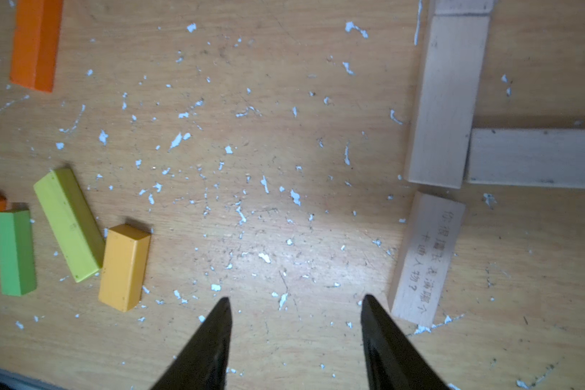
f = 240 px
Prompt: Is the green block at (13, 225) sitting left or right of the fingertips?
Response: left

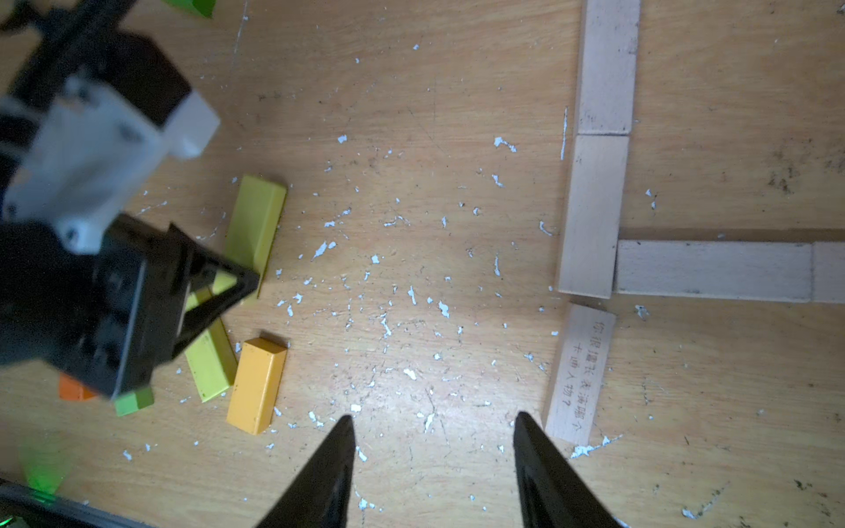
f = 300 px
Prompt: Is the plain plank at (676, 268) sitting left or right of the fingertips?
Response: right

